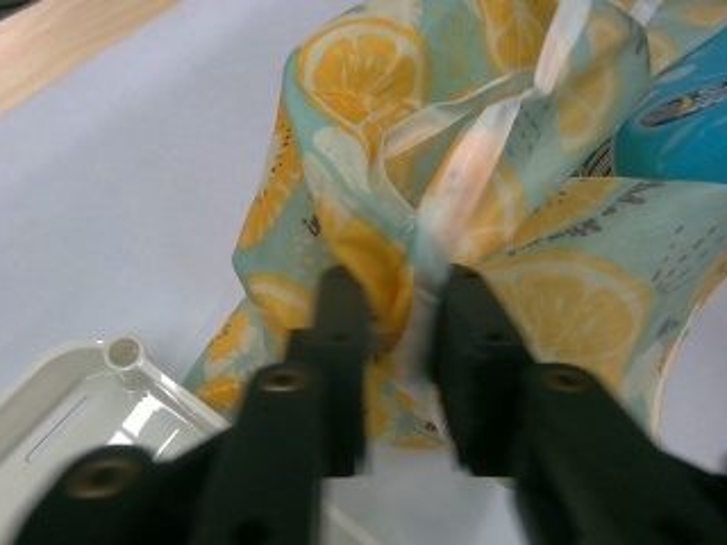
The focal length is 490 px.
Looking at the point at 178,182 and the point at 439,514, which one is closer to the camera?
the point at 439,514

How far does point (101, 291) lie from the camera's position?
250 millimetres

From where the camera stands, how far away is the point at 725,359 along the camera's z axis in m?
0.344

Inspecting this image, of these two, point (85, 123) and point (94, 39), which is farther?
point (94, 39)

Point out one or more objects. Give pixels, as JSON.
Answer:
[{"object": "bag", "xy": [571, 296]}]

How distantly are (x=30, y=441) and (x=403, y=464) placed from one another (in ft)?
0.578

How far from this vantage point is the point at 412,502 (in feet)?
0.824

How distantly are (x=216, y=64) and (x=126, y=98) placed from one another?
0.064m

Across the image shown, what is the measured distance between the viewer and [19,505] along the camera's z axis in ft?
0.674

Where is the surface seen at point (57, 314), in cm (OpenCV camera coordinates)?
(-15.2, 2.1, 24.0)

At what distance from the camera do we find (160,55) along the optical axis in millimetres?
314

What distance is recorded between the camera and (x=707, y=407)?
0.324 m

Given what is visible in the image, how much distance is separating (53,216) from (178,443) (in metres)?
0.138

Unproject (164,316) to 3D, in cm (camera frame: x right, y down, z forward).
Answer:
(-10.4, 2.3, 25.3)

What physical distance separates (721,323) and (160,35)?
1.429 ft

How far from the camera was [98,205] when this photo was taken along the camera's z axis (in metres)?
0.266

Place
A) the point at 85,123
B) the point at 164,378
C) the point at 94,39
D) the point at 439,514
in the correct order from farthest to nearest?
the point at 94,39
the point at 85,123
the point at 439,514
the point at 164,378

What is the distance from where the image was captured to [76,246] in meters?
0.254
